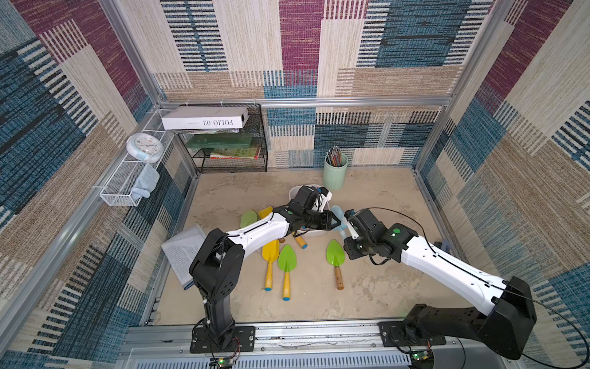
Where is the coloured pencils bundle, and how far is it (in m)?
(334, 154), 1.047 m
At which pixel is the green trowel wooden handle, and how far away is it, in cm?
(335, 255), 92.4 cm
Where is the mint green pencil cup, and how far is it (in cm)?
(333, 176), 108.0 cm
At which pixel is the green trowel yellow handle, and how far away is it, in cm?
(287, 260), 91.8 cm
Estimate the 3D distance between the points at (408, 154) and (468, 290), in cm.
89.9
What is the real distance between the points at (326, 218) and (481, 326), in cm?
44.4
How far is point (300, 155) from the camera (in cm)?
121.1
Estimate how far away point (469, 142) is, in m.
0.89
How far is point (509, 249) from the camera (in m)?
0.74
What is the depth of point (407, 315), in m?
0.69
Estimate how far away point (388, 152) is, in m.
1.21
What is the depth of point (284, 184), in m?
1.18
